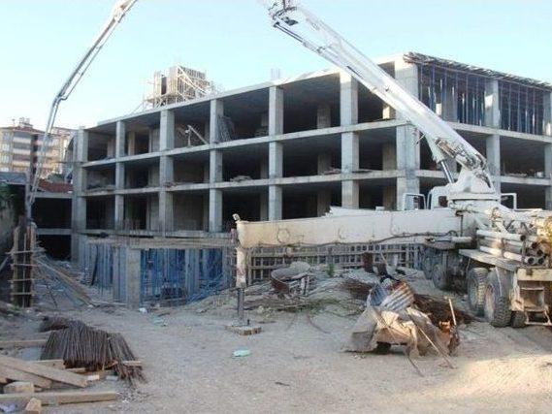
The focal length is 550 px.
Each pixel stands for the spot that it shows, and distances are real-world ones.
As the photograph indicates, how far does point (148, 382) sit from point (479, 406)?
4388 mm

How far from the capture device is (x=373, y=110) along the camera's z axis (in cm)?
3500

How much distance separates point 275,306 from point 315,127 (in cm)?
2562

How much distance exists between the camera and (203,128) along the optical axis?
41037 millimetres

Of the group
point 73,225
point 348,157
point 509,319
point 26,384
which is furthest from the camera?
point 73,225

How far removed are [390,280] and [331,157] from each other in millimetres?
20751

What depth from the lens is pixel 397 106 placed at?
57.1 feet

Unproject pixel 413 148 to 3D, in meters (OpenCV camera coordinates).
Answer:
(6.30, -2.66, 25.21)

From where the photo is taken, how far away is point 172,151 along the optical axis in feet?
120

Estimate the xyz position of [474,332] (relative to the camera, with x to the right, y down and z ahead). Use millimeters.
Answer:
(3913, 2463, 10878)

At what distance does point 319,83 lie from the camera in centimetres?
2972

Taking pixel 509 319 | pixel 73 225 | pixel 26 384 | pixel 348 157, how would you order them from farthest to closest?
pixel 73 225 → pixel 348 157 → pixel 509 319 → pixel 26 384

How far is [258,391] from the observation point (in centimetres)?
738

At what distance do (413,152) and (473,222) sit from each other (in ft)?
38.1

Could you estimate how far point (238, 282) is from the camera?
12.0 m

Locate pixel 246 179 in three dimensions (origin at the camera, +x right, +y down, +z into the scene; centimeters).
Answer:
(-174, -162, 3269)

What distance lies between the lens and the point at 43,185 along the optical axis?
47957 millimetres

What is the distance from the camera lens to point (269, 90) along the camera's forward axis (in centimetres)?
3089

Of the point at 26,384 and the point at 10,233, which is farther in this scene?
the point at 10,233

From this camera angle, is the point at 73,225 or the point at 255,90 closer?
the point at 255,90

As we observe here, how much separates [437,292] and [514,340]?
17.2ft

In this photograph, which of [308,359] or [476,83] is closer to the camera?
[308,359]

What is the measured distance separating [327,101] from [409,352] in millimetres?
25538
